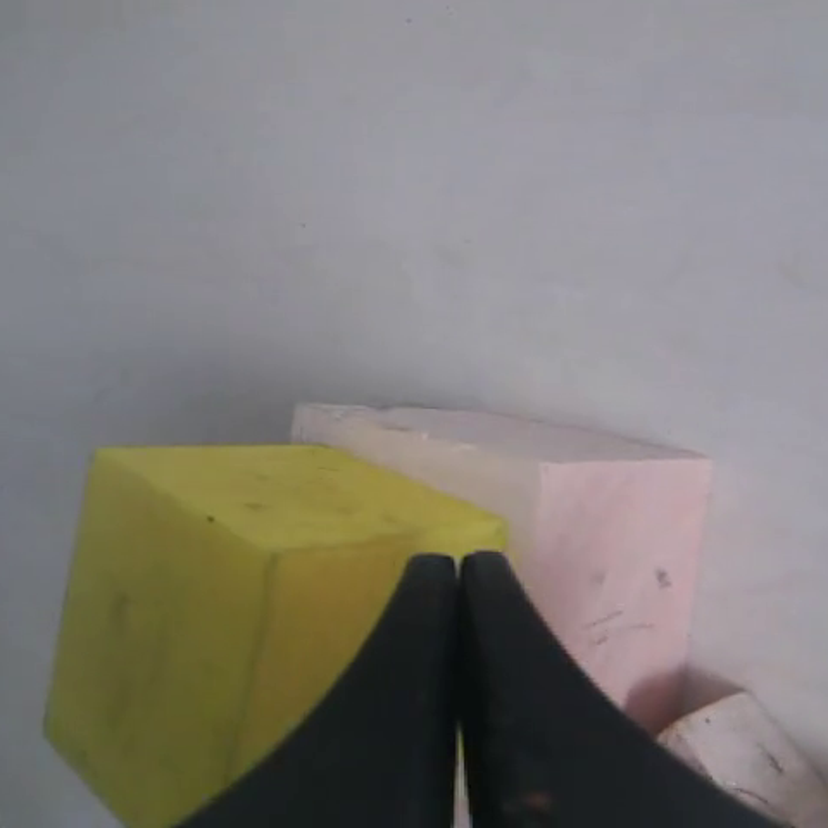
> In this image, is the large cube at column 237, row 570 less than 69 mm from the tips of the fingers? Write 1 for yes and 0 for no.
1
